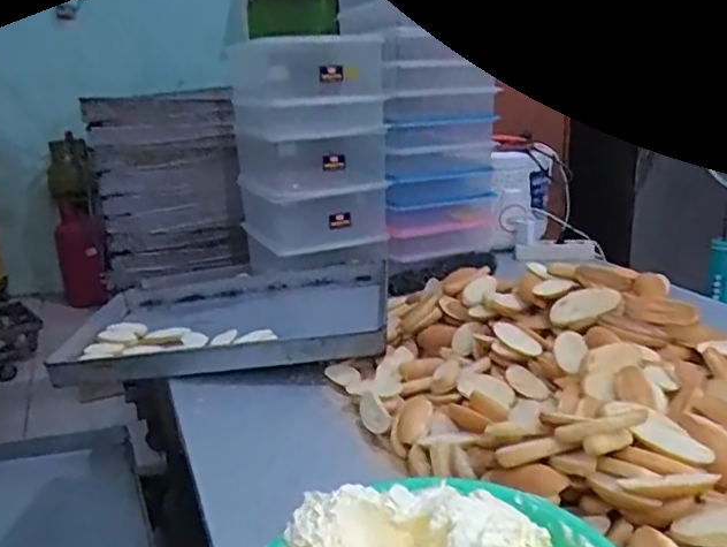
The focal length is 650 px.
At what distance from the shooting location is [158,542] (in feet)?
5.029

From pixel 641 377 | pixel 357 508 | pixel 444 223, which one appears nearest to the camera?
pixel 357 508

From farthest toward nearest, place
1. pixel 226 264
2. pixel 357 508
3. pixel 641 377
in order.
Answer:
1. pixel 226 264
2. pixel 641 377
3. pixel 357 508

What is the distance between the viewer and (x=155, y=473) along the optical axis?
1568 mm

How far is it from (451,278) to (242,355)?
0.386m

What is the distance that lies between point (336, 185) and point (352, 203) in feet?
0.180

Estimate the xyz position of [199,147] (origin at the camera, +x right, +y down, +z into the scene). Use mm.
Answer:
(-415, -318, 1651)

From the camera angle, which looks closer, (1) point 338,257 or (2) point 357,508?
(2) point 357,508

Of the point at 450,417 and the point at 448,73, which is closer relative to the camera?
the point at 450,417

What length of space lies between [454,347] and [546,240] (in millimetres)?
779

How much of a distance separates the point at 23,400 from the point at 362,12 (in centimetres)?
154.4

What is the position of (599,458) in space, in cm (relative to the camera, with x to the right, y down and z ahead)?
(23.5, 18.4, 65.1)

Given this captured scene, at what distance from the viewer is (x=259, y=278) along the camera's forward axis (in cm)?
140.4

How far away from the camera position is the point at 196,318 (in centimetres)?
127.6

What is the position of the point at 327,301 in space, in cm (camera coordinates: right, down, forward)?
(-7.4, 5.6, 132.4)

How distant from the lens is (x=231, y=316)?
4.256 ft

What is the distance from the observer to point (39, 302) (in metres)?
2.407

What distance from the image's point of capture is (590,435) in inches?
25.33

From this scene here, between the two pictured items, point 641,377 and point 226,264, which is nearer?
point 641,377

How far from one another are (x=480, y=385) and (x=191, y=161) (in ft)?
3.459

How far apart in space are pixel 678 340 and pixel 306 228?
0.782 m

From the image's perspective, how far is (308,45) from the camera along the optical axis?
1.633 m

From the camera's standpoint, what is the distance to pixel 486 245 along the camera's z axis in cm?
154.5
